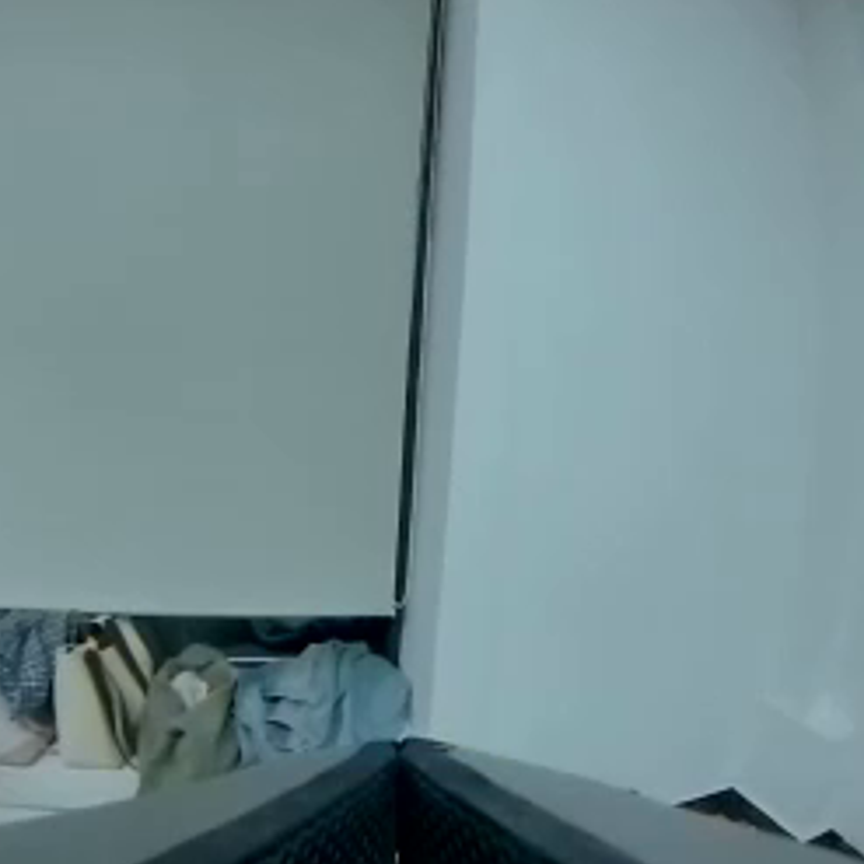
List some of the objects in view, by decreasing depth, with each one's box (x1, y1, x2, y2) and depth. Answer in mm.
- blue cloth: [234, 644, 409, 763], 1047 mm
- cream handbag: [52, 619, 154, 770], 859 mm
- grey-green bag: [133, 647, 241, 794], 828 mm

